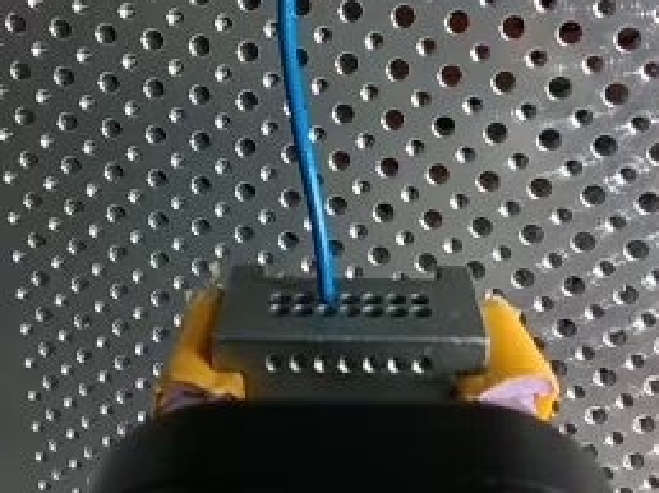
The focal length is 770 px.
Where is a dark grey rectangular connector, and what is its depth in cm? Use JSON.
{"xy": [376, 346], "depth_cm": 11.1}
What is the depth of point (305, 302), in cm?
11.9
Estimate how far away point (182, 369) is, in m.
0.113
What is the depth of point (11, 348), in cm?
39.0
